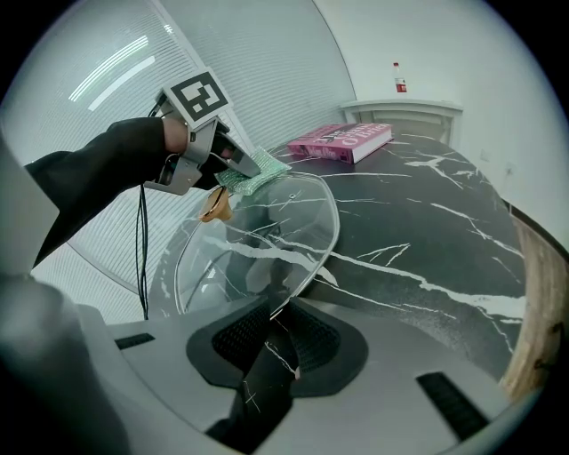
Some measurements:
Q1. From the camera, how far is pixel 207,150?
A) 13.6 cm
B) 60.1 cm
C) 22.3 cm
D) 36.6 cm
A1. A)

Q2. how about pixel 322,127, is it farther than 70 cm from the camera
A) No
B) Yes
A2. A)

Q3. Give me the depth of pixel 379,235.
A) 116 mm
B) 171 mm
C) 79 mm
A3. A)

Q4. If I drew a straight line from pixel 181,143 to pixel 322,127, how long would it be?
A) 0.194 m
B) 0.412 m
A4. B)

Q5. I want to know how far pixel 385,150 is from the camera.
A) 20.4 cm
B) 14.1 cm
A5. A)

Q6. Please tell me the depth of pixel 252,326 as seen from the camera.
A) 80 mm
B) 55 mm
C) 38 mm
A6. A)

